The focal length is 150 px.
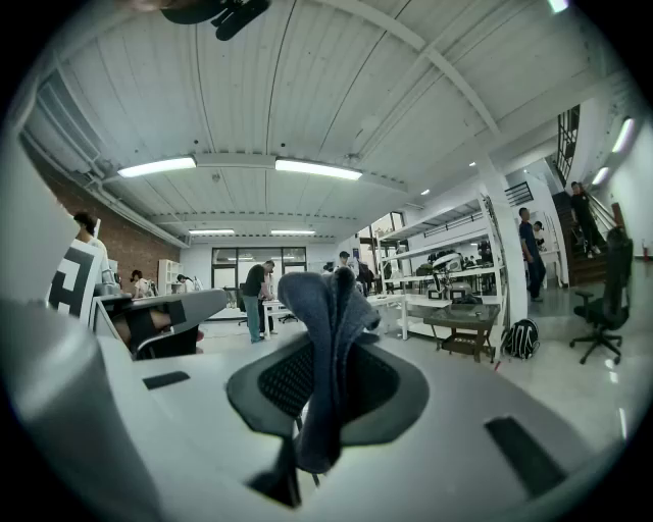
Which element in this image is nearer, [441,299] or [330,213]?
[441,299]

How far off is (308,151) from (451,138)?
2.139m

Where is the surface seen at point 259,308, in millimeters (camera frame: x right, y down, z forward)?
(-1530, 1103, 3003)

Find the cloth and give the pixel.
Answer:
[323, 335]

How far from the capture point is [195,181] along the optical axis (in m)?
2.017

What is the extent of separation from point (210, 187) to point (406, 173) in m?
3.672

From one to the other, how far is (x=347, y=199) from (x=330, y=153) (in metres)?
1.476

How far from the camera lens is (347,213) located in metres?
4.211

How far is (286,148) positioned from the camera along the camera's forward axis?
181.3 cm

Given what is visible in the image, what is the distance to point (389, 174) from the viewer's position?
2.558 metres

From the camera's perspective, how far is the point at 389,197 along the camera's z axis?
3396 mm

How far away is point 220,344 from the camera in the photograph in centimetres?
237.5

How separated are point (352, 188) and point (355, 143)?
1148 mm

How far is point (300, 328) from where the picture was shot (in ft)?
11.541

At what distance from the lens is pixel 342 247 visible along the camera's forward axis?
638.6 cm

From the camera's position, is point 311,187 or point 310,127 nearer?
point 310,127

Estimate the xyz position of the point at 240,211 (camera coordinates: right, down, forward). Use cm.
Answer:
(-224.3, -111.4, 337.2)

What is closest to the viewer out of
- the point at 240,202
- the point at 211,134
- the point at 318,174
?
the point at 211,134
